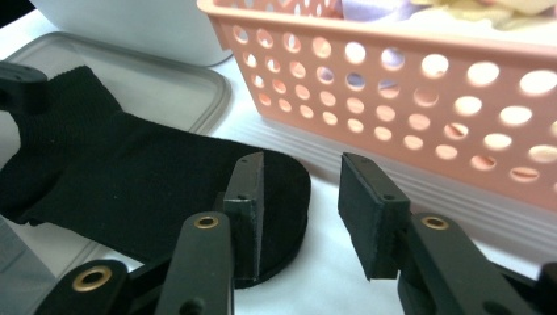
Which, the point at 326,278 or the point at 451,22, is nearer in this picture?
the point at 326,278

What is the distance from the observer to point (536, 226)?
12.7cm

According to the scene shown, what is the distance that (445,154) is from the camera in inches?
5.22

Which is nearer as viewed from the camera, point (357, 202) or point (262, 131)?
point (357, 202)

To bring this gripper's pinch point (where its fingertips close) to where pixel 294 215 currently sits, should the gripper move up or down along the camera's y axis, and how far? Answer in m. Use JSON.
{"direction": "down", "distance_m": 0.022}

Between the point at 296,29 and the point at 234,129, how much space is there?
96mm

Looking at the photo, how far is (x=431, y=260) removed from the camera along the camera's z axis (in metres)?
0.06

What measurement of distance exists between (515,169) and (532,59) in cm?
6.0

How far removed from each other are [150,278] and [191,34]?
0.681ft

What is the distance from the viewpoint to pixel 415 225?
6.7 cm

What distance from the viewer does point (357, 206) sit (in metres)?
0.08

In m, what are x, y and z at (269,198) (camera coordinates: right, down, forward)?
(-0.004, 0.022, 0.155)

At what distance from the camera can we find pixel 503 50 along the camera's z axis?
84 millimetres

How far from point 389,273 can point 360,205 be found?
0.02 meters

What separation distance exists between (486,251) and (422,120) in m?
0.07

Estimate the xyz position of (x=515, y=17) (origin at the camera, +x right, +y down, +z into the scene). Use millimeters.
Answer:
(143, -84, 169)

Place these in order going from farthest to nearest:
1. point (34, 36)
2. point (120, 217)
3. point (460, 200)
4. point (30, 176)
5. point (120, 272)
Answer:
point (34, 36)
point (30, 176)
point (120, 217)
point (460, 200)
point (120, 272)

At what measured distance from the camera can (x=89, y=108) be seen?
22.6cm

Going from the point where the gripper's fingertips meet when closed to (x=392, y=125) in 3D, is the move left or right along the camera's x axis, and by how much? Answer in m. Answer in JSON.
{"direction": "right", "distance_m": 0.046}

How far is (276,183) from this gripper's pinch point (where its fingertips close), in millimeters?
50

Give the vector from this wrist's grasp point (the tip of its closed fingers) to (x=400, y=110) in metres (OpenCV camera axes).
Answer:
(0.046, -0.029, 0.014)

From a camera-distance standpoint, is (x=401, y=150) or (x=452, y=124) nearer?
(x=452, y=124)

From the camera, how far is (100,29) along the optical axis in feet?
0.94

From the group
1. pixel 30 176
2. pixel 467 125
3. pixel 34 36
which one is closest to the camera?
pixel 467 125

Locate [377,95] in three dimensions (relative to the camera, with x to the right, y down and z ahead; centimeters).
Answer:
(4.5, -2.8, 12.6)

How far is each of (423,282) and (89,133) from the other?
0.23 m

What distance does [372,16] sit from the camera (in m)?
0.23
